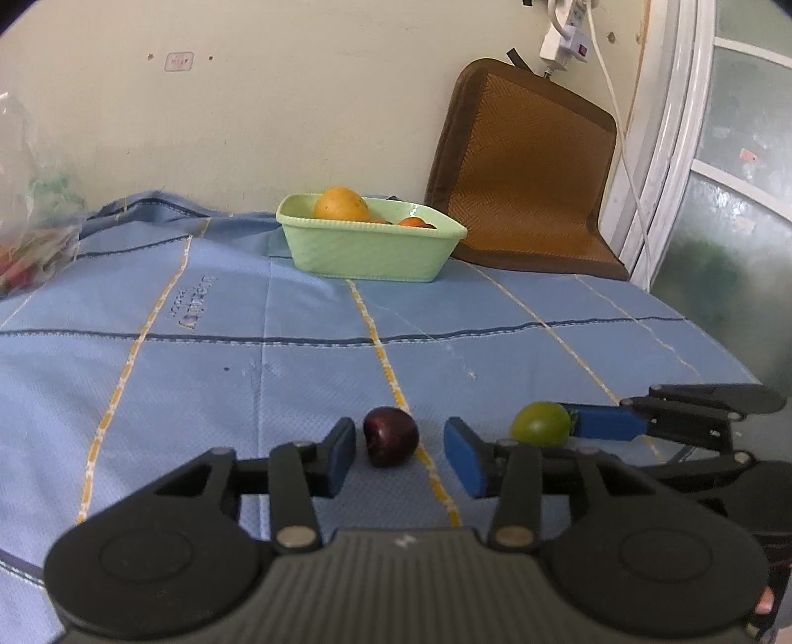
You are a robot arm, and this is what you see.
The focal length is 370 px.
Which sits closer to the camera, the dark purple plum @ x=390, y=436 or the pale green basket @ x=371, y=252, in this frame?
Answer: the dark purple plum
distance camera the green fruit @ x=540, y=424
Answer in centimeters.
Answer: 17.1 centimeters
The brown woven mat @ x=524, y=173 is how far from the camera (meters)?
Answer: 0.510 meters
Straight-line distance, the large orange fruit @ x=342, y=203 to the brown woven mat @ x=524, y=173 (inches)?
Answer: 12.1 inches
